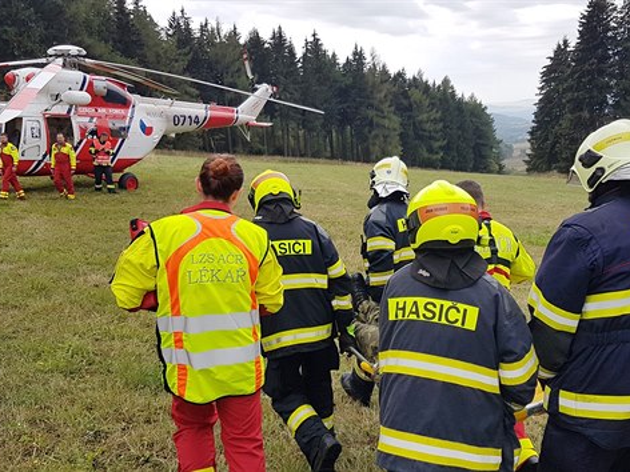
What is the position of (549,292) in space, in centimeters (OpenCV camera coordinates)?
(100, 24, 242)

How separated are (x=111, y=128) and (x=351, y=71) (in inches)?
1909

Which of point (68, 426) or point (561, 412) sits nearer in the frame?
point (561, 412)

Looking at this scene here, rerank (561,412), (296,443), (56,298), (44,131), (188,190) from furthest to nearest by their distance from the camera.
(188,190), (44,131), (56,298), (296,443), (561,412)

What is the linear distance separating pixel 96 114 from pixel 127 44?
3400 cm

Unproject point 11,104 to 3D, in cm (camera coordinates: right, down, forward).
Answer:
(-664, -288, 1245)

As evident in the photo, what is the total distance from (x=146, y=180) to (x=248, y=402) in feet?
55.4

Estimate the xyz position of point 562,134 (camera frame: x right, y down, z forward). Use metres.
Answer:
(18.32, -7.56, 42.09)

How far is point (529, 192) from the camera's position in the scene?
1041 inches

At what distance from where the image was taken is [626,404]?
2336mm

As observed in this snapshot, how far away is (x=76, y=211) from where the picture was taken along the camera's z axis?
12.9 meters

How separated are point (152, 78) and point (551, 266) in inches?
1792

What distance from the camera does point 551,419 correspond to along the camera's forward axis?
101 inches

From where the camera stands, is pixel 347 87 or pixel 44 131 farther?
pixel 347 87

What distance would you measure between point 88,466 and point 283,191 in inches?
89.7

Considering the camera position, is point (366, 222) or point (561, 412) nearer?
point (561, 412)

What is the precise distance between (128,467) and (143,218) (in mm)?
9520

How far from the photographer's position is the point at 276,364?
3.96 m

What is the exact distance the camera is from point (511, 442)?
8.29 ft

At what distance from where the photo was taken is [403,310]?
2.53 m

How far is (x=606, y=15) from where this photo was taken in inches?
1603

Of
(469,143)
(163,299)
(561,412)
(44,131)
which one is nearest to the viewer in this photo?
(561,412)

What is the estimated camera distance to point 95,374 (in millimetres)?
5227
